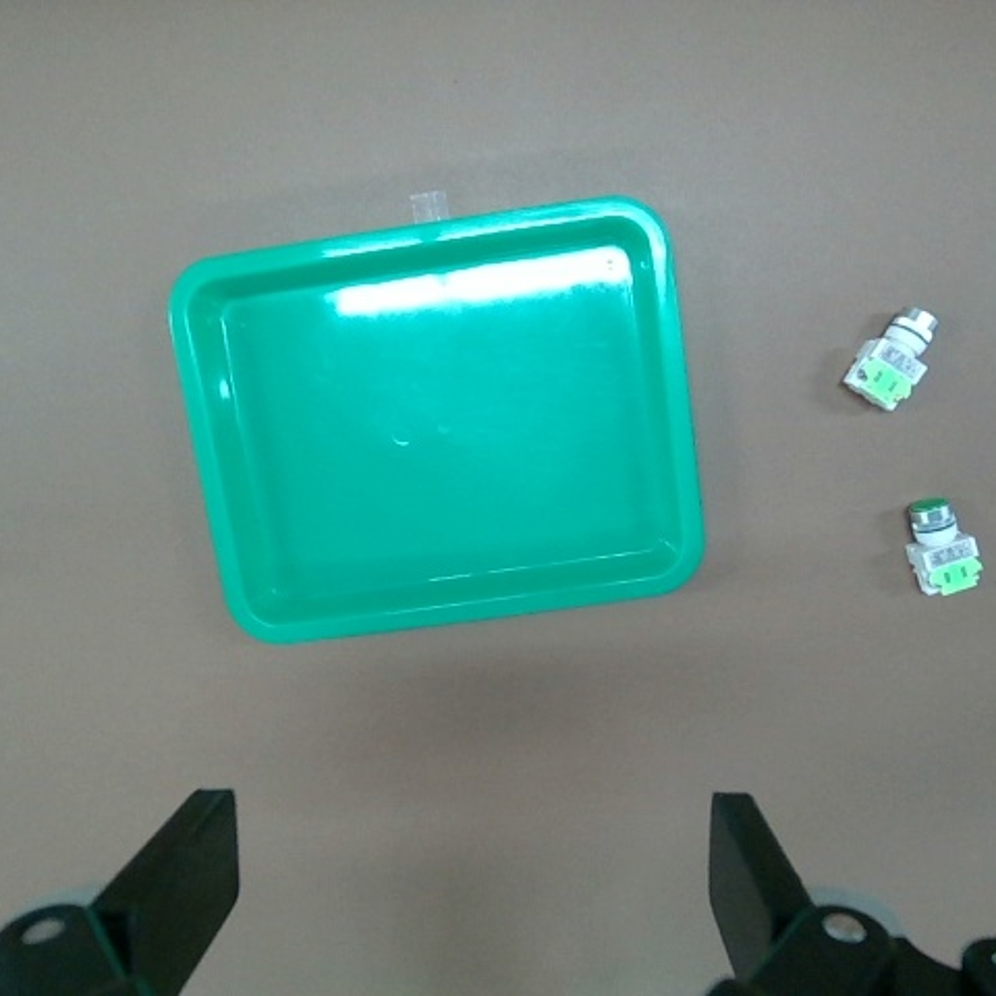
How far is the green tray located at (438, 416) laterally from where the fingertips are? Something like 52 millimeters left.
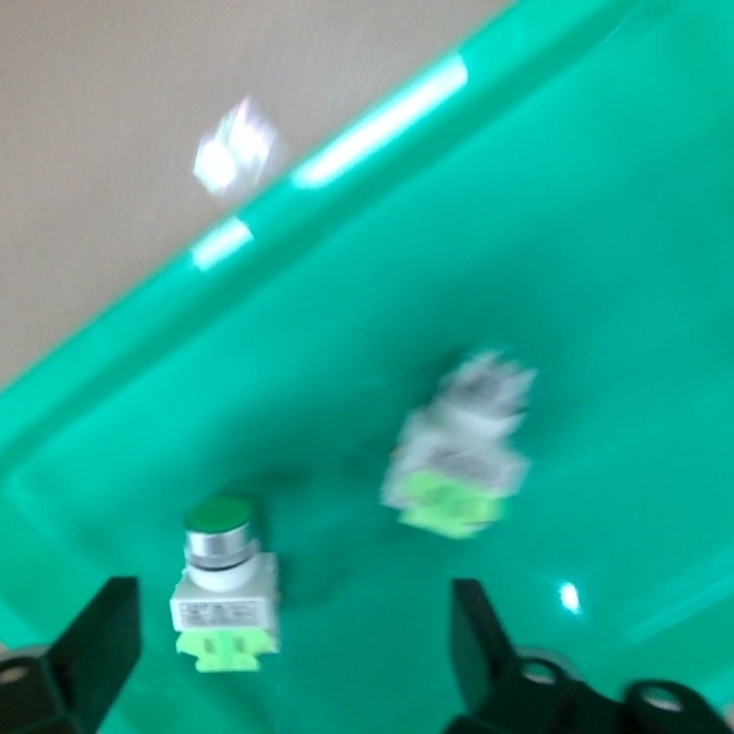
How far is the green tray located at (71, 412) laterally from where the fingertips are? Something like 84 millimeters left.
